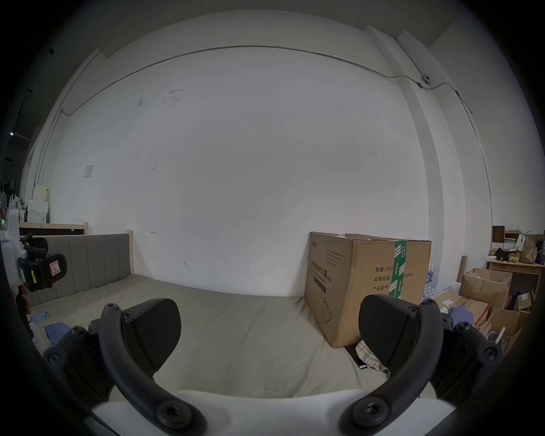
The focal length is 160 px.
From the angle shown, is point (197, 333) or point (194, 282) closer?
point (197, 333)

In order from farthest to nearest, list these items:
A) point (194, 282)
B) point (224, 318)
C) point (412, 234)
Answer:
point (412, 234) > point (194, 282) > point (224, 318)

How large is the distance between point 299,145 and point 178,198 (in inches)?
41.03

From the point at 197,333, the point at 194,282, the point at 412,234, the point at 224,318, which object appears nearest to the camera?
the point at 197,333

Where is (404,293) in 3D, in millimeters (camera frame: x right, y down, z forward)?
(628, 358, 540)

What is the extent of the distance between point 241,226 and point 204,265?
1.367 feet

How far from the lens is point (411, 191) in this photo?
121.1 centimetres

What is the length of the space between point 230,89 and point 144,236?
5.035 feet

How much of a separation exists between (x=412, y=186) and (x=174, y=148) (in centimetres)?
228.0

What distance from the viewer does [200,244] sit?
43.90 inches

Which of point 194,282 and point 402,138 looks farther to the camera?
point 402,138

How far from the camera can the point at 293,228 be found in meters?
1.152

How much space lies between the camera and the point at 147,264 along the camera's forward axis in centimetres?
107.8

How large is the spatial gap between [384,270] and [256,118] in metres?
1.361

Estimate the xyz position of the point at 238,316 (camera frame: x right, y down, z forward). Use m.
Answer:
(-0.191, 0.543, 0.779)

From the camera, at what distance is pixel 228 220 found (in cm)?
113.2

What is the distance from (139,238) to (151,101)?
1.492 metres

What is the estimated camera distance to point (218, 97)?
3.832ft

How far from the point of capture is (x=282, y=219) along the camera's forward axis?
3.774ft

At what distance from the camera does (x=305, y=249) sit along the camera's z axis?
1.152 meters

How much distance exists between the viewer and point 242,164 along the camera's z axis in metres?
1.151

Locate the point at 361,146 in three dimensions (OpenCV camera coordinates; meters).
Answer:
(0.787, -0.636, 1.196)

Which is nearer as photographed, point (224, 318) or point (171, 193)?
point (224, 318)
